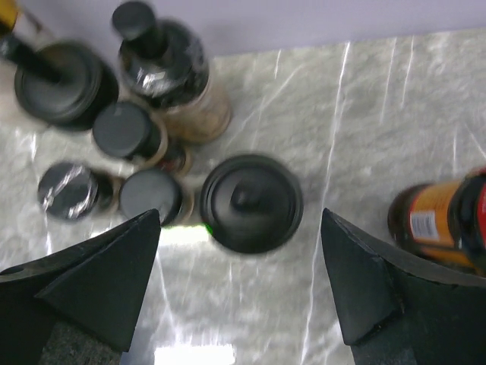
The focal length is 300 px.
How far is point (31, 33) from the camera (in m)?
0.215
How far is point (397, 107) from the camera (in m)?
0.285
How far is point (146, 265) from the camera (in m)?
0.133
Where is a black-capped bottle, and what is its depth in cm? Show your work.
Location: (165, 71)
Edges: (130, 90), (203, 53)
Size in the image = sqrt((203 - 130)^2 + (90 - 53)^2) = 82 px
Real size ≈ 5.3 cm
Distance from the camera = focal length * real size / size in the image = 300 * 5.3 / 82 = 19.4 cm
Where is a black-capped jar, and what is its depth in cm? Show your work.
Location: (125, 133)
Edges: (136, 163), (151, 119)
Size in the image = sqrt((151 - 136)^2 + (163 - 119)^2) = 46 px
Real size ≈ 3.2 cm
Distance from the camera = focal length * real size / size in the image = 300 * 3.2 / 46 = 20.9 cm
